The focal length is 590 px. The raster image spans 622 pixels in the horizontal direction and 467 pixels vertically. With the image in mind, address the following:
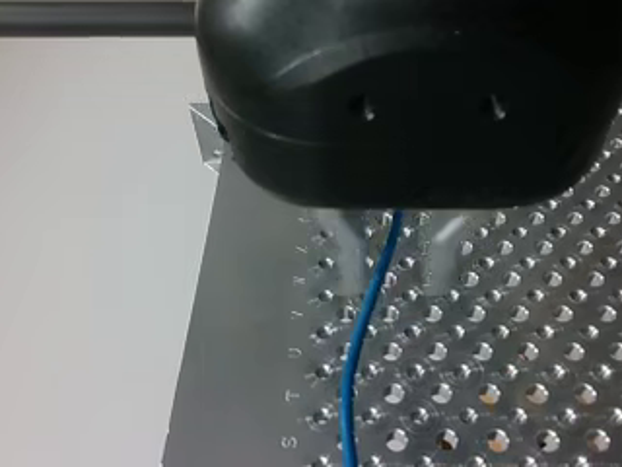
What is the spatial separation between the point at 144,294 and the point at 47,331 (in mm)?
47

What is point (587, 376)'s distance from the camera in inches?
9.65

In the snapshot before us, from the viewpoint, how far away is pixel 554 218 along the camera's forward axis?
0.30m

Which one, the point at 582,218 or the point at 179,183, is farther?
the point at 179,183

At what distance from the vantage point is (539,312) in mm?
268

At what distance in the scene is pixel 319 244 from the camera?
11.93 inches

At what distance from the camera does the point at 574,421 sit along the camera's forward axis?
233 mm

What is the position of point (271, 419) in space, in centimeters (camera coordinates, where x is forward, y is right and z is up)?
(24.2, -1.6, -7.6)

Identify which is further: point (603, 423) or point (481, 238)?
point (481, 238)

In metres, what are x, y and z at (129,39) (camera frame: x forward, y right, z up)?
(0.494, -0.146, 0.156)

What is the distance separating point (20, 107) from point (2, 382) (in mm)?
228

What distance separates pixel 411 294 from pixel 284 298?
0.06 meters

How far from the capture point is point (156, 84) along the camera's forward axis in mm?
437

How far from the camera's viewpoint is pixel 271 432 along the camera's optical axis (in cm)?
23.8

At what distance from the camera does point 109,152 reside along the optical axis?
0.39m

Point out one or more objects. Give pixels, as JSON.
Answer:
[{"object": "cable", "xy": [362, 329]}]

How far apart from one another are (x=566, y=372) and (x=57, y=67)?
417 millimetres

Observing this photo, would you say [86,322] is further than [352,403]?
Yes
